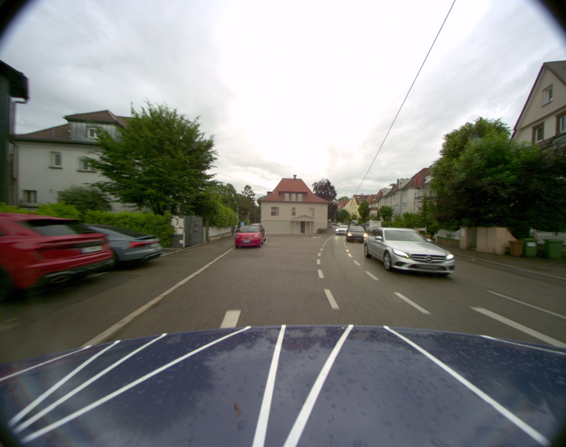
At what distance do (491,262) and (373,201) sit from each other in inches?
2992

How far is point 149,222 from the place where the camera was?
1042 cm

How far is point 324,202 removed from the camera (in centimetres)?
4755

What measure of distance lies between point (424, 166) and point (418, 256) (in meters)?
53.2

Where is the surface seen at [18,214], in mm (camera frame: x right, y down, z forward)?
(-9914, -401, 7421)

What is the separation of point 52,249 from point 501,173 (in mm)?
19031

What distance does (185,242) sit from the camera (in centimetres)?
1169

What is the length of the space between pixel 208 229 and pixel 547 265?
1949 centimetres

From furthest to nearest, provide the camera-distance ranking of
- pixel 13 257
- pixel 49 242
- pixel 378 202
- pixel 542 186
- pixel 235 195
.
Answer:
pixel 378 202 > pixel 235 195 > pixel 542 186 > pixel 49 242 > pixel 13 257

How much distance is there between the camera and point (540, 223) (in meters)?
11.9

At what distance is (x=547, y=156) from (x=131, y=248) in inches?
830

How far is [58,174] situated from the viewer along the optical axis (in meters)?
15.7

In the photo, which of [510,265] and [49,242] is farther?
[510,265]

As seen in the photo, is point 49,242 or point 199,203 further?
point 199,203

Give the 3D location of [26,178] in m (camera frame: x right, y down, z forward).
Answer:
(-20.01, -3.66, 15.42)

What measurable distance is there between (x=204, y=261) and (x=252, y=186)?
72480 millimetres

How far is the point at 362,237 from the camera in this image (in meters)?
17.1

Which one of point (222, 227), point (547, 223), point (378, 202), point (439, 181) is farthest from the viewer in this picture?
point (378, 202)

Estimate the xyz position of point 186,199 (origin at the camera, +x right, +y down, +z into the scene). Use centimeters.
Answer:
(-636, -172, 1301)

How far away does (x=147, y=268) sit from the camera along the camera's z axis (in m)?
7.12

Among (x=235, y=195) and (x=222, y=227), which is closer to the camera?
(x=222, y=227)

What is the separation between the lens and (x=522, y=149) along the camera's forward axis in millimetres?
11240

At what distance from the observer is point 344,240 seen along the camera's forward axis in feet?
58.4
